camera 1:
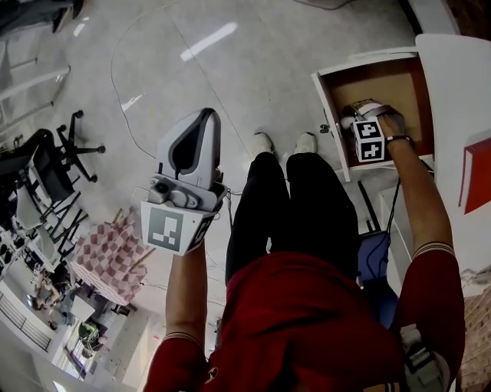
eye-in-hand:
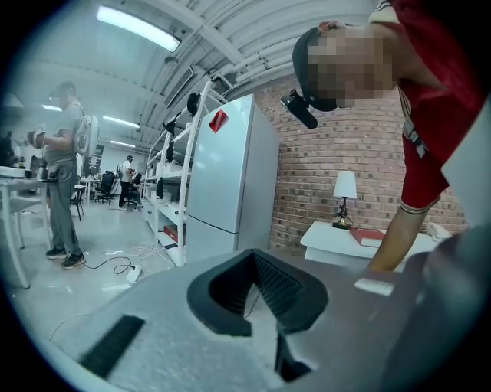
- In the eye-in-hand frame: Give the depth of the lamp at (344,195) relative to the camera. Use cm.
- 62.9 cm.
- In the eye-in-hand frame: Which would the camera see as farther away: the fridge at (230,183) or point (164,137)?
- Point (164,137).
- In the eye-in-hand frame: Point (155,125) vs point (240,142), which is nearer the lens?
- Point (240,142).
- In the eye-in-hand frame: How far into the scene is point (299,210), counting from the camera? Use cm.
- 98.0 cm.
